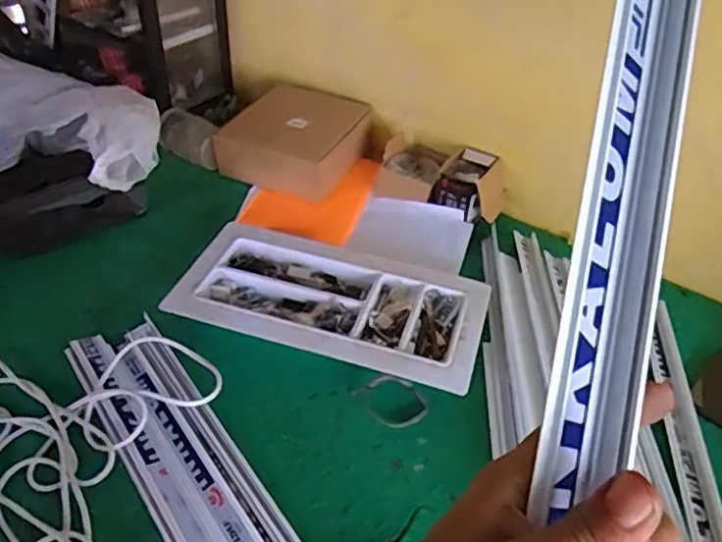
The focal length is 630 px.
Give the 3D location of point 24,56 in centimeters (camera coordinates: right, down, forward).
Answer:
(-64.4, -40.9, 120.6)

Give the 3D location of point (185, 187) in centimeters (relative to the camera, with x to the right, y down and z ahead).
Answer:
(-35.4, -17.0, 127.7)

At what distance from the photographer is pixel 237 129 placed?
129.7cm

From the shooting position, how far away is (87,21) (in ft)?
4.596

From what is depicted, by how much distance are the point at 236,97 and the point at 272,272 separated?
634mm

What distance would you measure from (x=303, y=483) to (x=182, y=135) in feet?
2.608

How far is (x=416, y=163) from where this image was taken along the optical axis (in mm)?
1323

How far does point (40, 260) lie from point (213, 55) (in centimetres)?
67.6

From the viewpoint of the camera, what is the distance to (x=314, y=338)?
97.0 cm

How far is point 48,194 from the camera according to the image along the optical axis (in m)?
1.058

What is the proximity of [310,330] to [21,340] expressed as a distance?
17.99 inches

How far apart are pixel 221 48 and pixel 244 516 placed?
1107mm

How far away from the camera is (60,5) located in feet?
4.382

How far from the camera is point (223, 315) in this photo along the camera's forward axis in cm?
100.4

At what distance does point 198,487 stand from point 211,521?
53 mm

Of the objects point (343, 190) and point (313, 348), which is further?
point (343, 190)

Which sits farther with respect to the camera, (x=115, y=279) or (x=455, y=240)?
(x=455, y=240)

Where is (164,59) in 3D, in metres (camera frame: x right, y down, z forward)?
(-0.425, -0.457, 1.365)

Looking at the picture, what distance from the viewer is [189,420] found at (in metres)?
0.851

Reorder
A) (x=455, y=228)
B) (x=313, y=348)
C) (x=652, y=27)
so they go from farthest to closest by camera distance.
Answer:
(x=455, y=228) > (x=313, y=348) > (x=652, y=27)

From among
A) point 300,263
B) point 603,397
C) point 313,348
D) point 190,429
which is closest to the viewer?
point 603,397

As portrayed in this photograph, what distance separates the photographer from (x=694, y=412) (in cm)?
92.6

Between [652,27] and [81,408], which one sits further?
[81,408]
